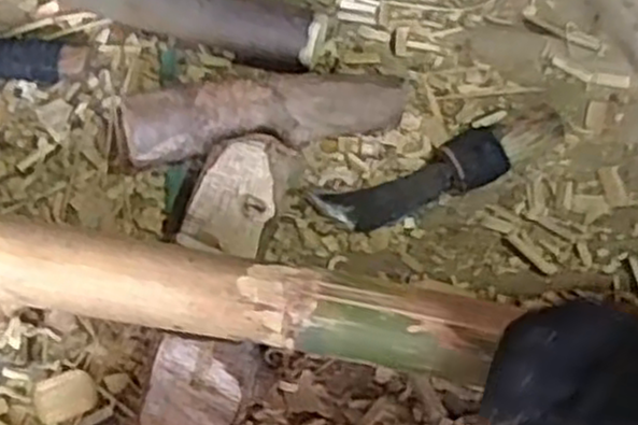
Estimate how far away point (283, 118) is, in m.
0.72
